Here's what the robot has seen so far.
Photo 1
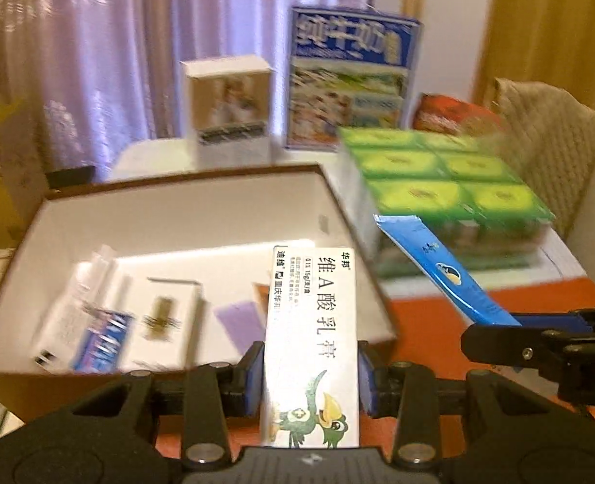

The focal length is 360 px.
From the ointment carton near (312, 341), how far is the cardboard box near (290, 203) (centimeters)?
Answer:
31.4
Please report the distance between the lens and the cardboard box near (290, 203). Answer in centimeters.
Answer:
44.2
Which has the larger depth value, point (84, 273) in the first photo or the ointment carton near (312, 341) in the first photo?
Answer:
point (84, 273) in the first photo
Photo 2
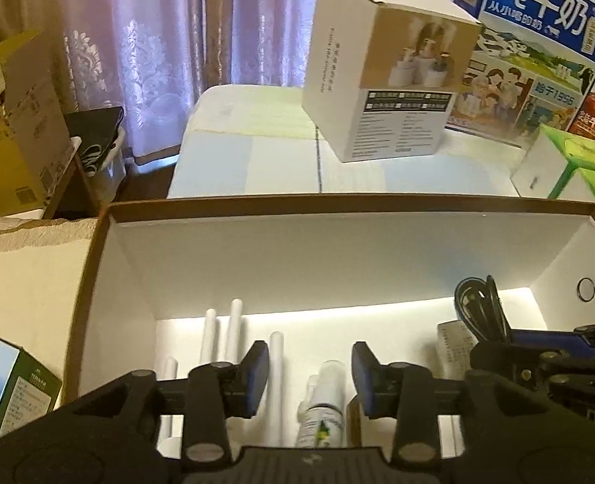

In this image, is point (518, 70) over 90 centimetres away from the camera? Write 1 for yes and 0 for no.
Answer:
0
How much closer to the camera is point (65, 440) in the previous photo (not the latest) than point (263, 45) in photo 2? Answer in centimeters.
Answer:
112.4
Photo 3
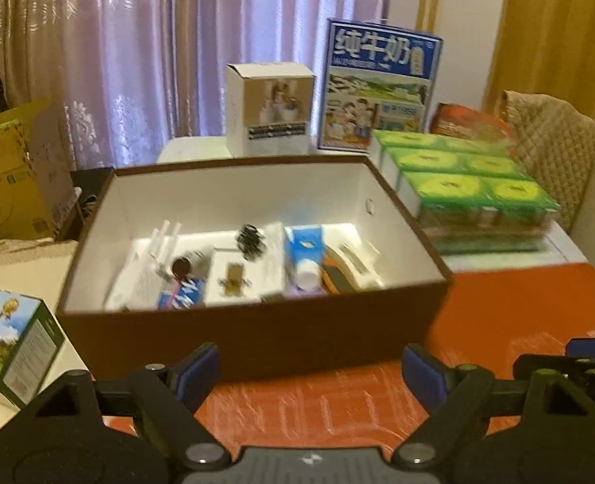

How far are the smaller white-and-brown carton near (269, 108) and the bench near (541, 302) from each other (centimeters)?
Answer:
53.9
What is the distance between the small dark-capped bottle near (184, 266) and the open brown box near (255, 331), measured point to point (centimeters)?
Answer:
14.5
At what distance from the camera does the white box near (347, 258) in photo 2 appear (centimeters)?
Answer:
21.9
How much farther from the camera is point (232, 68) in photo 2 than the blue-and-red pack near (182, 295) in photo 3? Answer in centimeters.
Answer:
84.0
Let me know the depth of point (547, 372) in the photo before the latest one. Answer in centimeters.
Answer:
11.0
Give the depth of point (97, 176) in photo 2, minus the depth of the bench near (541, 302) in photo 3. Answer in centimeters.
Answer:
69.0
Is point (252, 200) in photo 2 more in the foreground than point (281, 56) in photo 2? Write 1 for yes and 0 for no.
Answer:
1
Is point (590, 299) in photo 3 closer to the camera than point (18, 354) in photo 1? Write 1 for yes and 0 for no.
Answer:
0
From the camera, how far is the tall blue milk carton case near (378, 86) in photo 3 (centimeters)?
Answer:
66.7
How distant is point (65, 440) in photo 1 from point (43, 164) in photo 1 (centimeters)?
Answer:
194.3
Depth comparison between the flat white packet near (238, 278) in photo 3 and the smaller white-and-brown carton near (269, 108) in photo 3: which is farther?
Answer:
smaller white-and-brown carton
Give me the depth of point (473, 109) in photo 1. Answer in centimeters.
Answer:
64.6
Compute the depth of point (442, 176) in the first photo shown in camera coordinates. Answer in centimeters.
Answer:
45.9
